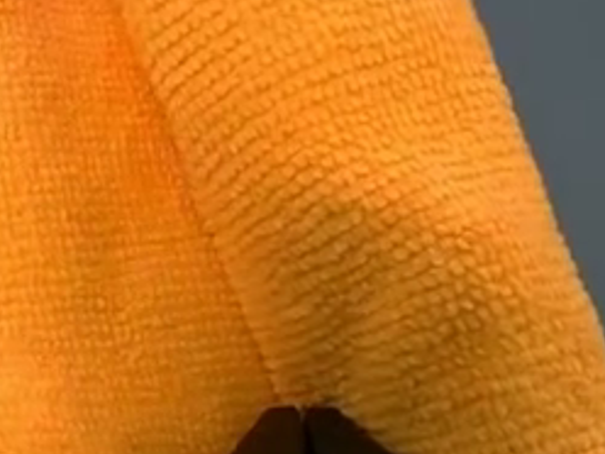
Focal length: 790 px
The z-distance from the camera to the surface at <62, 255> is 11.0 centimeters.
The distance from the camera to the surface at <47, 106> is 11.6 centimeters.
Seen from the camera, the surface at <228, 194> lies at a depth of 10.9 centimeters.
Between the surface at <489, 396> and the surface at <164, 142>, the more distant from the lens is the surface at <164, 142>.
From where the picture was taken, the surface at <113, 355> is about 10.7 centimeters away.
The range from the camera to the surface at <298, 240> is 10.5 centimeters.
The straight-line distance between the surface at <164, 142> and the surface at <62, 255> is 2.4 centimeters.
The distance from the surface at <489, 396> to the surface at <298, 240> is 3.1 centimeters.
